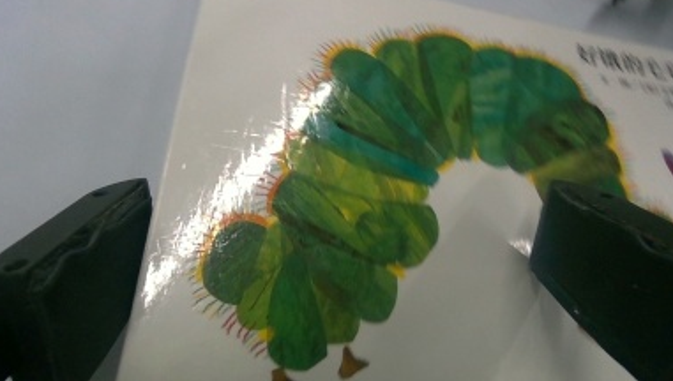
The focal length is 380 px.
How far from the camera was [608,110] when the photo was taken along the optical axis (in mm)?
118

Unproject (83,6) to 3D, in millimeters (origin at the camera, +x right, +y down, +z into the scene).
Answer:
(-78, -57, 116)

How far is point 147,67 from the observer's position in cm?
11.2

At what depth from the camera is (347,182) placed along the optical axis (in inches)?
3.69

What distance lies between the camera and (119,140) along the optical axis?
0.335 ft

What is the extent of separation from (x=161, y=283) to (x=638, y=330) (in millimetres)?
88

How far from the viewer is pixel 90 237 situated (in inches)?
2.56

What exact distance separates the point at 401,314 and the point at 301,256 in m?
0.026

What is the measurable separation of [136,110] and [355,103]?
6.2cm

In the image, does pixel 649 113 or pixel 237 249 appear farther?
pixel 649 113

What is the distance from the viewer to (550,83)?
118 millimetres

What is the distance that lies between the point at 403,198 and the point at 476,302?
0.097 ft

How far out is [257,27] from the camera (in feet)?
0.339

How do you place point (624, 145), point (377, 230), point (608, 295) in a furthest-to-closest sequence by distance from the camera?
1. point (624, 145)
2. point (377, 230)
3. point (608, 295)

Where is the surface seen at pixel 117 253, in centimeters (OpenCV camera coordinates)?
(-4.2, 1.2, 7.1)

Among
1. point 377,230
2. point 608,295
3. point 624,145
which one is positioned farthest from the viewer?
point 624,145

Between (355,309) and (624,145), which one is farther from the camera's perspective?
(624,145)

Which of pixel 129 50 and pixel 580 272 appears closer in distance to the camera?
pixel 580 272

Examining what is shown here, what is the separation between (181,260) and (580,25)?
171mm

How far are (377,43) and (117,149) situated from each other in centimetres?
7.8

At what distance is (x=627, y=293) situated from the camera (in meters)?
0.067

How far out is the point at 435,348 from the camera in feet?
0.276

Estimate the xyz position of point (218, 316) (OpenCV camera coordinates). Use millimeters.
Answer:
(-25, 26, 78)
